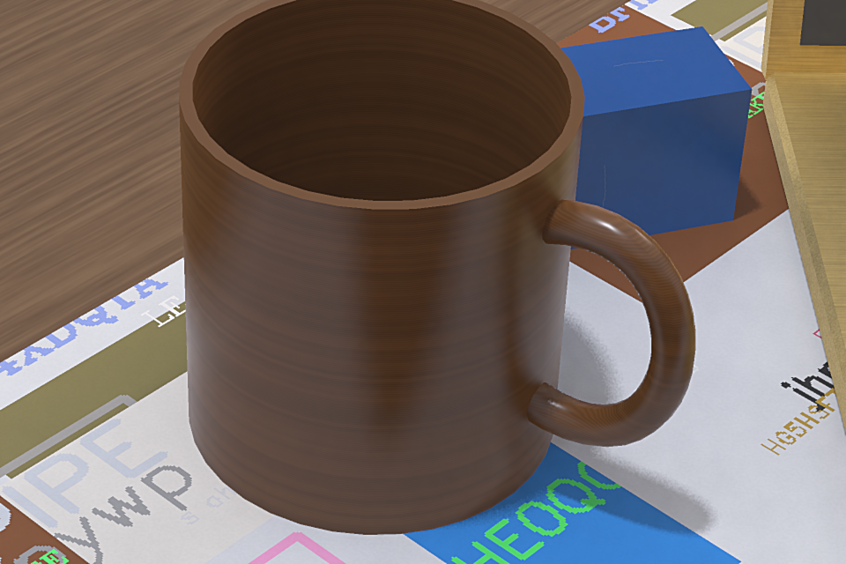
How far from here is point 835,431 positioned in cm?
59.2

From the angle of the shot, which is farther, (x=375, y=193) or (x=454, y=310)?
(x=375, y=193)

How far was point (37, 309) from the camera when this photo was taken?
183.0cm

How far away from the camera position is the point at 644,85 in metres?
0.633

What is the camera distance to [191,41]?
213.6cm

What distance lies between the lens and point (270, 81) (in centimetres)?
57.3

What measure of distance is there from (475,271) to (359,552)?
0.079 metres

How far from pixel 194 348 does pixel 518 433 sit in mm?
78

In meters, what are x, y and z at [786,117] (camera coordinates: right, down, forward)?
(0.103, -0.047, 0.680)

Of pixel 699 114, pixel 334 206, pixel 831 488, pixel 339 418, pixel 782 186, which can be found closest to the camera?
pixel 334 206

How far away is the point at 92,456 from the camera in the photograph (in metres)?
0.575

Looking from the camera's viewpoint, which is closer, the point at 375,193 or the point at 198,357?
the point at 198,357

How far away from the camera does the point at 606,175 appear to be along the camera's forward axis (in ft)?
2.084

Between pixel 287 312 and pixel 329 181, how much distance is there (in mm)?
85

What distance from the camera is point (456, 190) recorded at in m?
0.598

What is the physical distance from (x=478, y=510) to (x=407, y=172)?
91 millimetres

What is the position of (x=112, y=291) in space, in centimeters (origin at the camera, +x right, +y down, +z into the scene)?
(-24.0, 0.7, 185.1)
